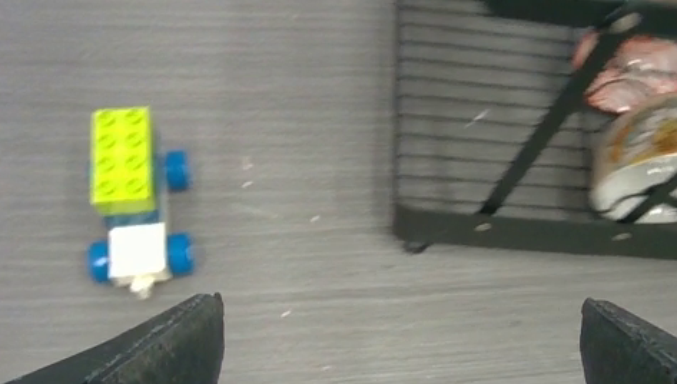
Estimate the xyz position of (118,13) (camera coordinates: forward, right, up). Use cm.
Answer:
(52.6, -17.3, 14.1)

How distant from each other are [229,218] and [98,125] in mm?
103

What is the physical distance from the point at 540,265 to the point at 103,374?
394 mm

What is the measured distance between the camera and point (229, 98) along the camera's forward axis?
495 mm

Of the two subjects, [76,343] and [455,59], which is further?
[455,59]

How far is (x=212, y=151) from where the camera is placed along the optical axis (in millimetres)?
473

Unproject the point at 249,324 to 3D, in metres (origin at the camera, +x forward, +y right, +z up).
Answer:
(0.414, -0.058, -0.088)

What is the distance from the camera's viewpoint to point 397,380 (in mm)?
400

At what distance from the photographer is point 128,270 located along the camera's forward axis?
0.40 m

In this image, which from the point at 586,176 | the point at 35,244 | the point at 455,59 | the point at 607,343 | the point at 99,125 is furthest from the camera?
the point at 455,59

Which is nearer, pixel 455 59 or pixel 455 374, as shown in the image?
pixel 455 374

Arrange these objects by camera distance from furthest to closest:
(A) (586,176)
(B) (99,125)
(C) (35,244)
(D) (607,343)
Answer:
(A) (586,176)
(C) (35,244)
(B) (99,125)
(D) (607,343)

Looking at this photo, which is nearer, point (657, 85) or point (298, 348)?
point (298, 348)

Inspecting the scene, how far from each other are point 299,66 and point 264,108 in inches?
1.93

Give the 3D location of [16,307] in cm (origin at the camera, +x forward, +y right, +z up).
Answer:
(41.4, -20.3, -7.4)

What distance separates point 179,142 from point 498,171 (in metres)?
0.24

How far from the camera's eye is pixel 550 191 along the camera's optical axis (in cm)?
46.5

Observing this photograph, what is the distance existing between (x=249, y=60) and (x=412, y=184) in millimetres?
166

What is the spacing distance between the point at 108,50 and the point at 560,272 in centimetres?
38.6

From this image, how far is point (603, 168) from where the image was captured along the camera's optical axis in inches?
15.91

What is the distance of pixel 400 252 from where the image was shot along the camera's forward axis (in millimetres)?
442

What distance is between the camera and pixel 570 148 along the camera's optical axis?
0.48 m

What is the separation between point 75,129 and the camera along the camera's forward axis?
47.5 centimetres
